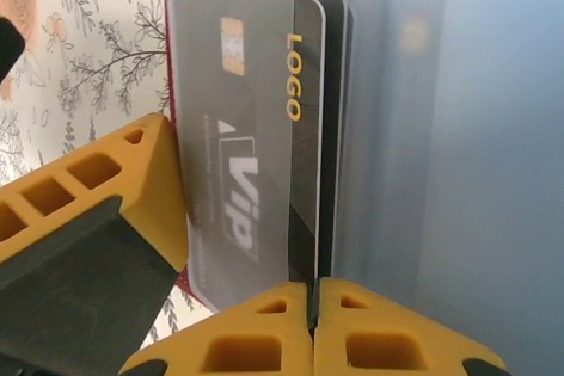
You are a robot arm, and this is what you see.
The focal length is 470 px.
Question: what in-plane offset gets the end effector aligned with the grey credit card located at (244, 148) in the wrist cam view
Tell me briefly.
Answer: Jog 0.016 m left and 0.022 m up.

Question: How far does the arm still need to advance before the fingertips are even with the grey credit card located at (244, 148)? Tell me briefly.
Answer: Close to 0.026 m.

